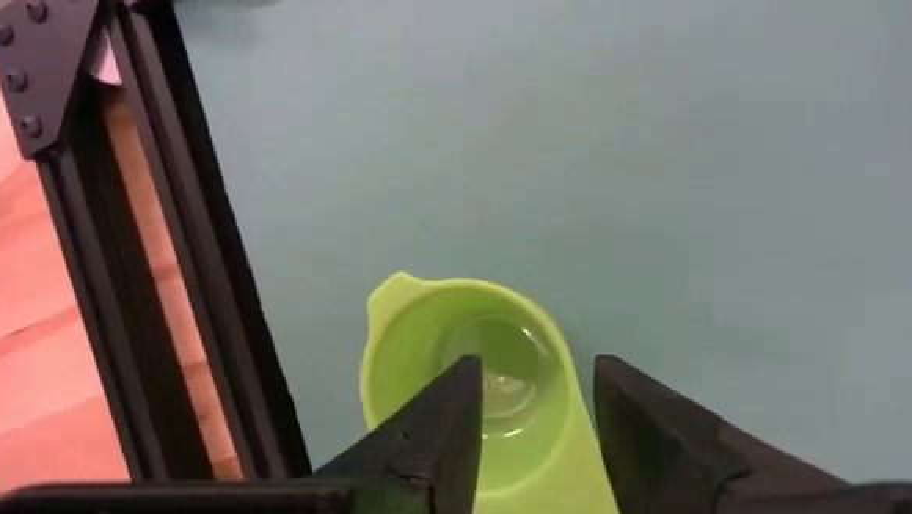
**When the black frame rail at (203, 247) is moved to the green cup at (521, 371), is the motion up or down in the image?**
down

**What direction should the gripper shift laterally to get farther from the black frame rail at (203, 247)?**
right

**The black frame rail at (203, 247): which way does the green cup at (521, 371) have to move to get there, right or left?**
left

